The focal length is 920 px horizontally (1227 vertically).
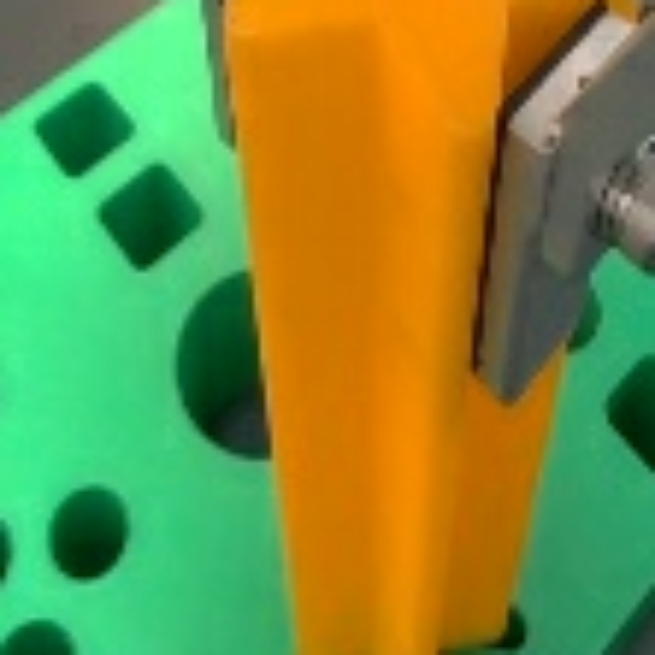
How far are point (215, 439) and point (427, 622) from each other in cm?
14.6

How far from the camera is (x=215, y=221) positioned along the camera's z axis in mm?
301

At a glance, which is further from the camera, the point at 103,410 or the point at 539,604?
the point at 103,410

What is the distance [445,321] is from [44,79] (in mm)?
316

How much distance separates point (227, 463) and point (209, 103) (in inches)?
4.29

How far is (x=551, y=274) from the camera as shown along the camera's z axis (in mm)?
121

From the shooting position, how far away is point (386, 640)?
208mm

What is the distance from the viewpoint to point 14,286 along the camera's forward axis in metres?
0.288

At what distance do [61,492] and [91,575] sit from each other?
0.099 feet

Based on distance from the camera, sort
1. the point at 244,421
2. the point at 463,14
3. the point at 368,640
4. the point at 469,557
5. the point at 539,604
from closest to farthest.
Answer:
1. the point at 463,14
2. the point at 469,557
3. the point at 368,640
4. the point at 539,604
5. the point at 244,421

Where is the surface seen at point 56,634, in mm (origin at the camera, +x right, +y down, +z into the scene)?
(-72, 61, 242)

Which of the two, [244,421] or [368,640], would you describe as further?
[244,421]

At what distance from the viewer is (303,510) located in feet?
0.587

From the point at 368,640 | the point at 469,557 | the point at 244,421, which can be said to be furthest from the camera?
the point at 244,421

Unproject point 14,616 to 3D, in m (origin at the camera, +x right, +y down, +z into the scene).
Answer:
(-0.082, 0.057, 0.239)

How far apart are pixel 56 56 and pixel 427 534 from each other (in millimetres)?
302

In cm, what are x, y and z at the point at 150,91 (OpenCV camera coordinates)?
(-6.2, -6.1, 32.7)

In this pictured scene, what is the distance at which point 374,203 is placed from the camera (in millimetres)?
131

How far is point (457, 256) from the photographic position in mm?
119

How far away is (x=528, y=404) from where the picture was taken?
162 mm

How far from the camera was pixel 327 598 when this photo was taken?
0.203 metres

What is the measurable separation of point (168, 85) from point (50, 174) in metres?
0.048

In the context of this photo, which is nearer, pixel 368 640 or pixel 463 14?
pixel 463 14
